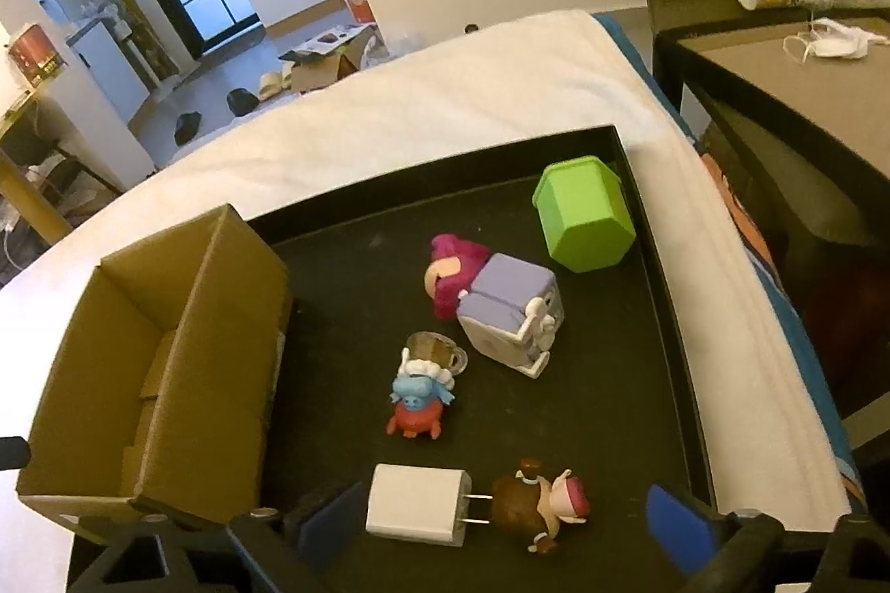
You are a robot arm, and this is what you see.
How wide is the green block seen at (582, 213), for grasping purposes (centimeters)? roughly 5.1 cm
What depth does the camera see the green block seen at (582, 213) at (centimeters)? roughly 26.8 cm
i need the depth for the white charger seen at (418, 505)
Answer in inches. roughly 9.0 in
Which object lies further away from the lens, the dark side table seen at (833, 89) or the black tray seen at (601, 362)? the dark side table
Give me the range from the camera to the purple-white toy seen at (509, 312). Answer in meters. roughly 0.249 m
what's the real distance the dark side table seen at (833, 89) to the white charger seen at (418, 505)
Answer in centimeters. roughly 50.6 cm
